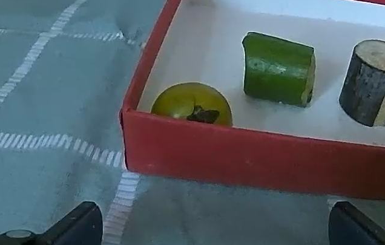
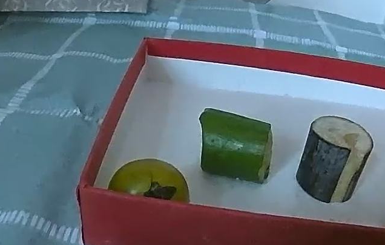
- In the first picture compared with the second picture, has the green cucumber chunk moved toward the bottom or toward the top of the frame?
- toward the top
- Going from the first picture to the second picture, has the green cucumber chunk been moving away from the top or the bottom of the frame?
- the top
